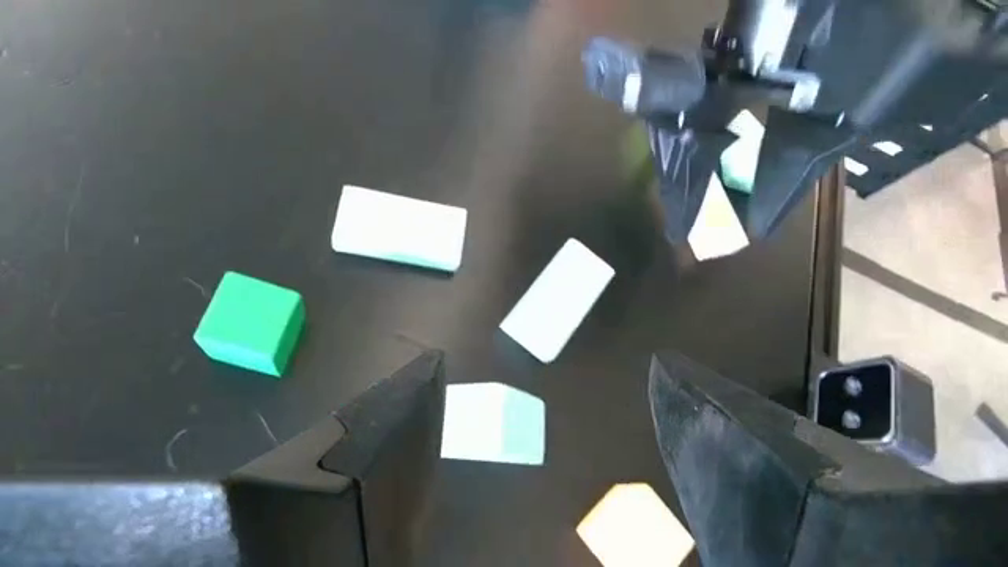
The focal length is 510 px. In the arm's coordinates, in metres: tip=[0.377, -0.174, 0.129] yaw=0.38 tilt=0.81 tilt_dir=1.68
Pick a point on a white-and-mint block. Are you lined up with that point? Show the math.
White-and-mint block: at (492, 426)
Where the gripper would land if lowered vertically: (458, 444)
Gap right in the image ≈ 0.014 m
Gap up in the image ≈ 0.007 m
Image right, in the arm's axes = (cos(yaw), sin(yaw)) = (cos(0.38), sin(0.38)) = (0.929, 0.371)
Image up, in the arm's axes = (-sin(yaw), cos(yaw)) = (-0.371, 0.929)
Move = gap right * image right + gap up * image up = 0.014 * (0.929, 0.371) + 0.007 * (-0.371, 0.929) = (0.010, 0.012) m
Goal = tip + move = (0.377, -0.174) + (0.010, 0.012) = (0.387, -0.162) m
Distance to move = sqrt(0.010^2 + 0.012^2) = 0.016 m
Lined up (within 0.02 m)? 0.016 < 0.02, so yes
